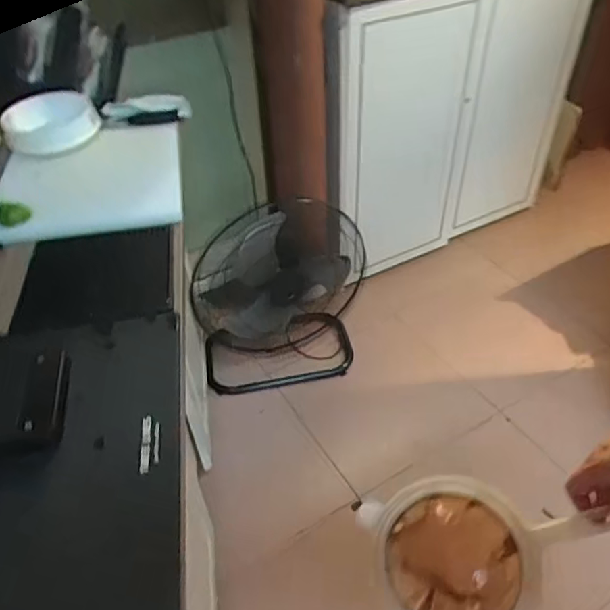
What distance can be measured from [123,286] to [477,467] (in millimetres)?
1046

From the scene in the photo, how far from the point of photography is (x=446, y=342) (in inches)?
68.66

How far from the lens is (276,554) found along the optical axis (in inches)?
49.12

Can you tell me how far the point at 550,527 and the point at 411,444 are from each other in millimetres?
1016

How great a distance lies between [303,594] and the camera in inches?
46.90

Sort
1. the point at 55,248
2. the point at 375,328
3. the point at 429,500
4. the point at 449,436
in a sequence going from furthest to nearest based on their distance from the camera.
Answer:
the point at 375,328, the point at 449,436, the point at 55,248, the point at 429,500

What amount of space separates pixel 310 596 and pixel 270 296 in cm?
76.8

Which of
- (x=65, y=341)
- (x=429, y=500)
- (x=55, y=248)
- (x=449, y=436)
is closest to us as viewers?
(x=429, y=500)

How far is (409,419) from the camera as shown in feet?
4.969

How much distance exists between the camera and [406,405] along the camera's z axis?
1.543 metres

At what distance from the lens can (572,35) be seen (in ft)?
5.606

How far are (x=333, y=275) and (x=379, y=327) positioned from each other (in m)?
0.318

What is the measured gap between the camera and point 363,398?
5.165 ft

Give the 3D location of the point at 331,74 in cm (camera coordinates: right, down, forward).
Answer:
(9.4, -81.5, 194.5)

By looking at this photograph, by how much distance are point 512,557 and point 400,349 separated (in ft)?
4.100

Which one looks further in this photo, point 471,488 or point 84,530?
point 84,530

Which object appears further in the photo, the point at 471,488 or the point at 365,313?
the point at 365,313

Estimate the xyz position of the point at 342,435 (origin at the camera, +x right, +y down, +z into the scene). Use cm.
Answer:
(10.6, 36.4, 149.8)

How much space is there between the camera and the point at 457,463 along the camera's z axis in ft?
4.776

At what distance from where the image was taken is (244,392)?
64.22 inches

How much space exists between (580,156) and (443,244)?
758 mm

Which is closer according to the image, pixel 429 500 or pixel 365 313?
pixel 429 500

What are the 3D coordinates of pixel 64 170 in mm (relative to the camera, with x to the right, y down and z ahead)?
(-456, -255, 1046)
